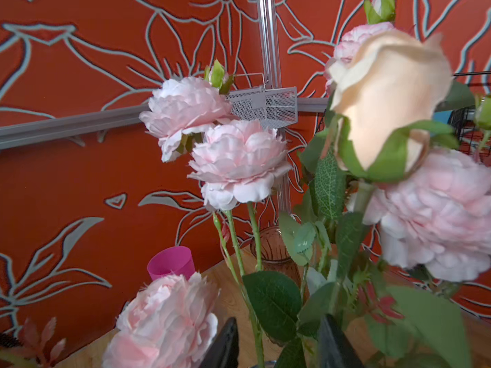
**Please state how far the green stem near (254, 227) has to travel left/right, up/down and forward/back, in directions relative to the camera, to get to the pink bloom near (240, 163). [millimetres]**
left 5mm / up 44mm / back 39mm

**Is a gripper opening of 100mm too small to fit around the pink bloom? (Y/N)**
N

